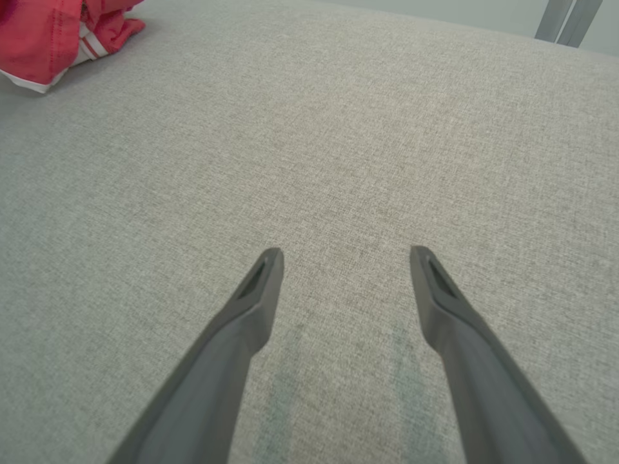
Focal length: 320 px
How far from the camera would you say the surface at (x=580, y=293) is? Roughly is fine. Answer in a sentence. The range from the camera to the surface at (x=580, y=293) is 137 millimetres.
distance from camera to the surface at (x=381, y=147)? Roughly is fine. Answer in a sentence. The camera depth at the surface at (x=381, y=147) is 202 millimetres.
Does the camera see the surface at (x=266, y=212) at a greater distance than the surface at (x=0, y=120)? No.
